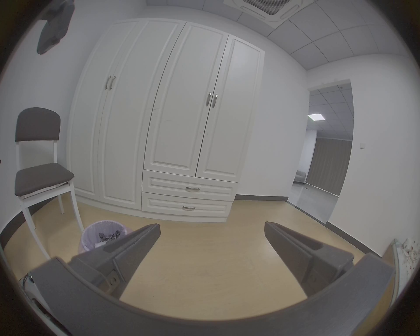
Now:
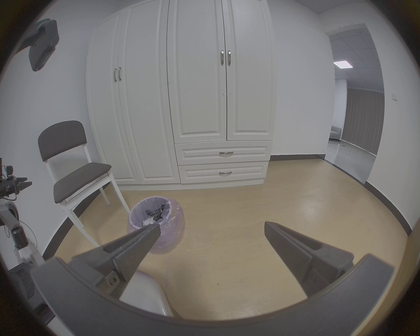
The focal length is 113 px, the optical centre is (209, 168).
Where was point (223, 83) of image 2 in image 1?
[203, 123]
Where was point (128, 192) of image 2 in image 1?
[85, 206]
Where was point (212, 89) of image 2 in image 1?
[191, 125]
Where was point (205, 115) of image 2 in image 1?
[180, 149]
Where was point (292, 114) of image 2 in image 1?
[261, 159]
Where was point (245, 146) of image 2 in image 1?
[212, 184]
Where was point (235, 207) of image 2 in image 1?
[194, 244]
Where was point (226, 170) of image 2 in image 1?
[190, 205]
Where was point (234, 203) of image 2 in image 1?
[194, 240]
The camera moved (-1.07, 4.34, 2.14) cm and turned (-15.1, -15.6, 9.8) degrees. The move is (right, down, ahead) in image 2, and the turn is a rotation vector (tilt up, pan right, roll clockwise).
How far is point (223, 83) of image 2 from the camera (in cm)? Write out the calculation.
Match in image 1: (203, 123)
Lens distortion: too large to triangulate
Estimated depth ≈ 66.3 cm
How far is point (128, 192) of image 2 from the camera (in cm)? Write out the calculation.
Match in image 1: (85, 206)
Lens distortion: too large to triangulate
Estimated depth ≈ 101.2 cm
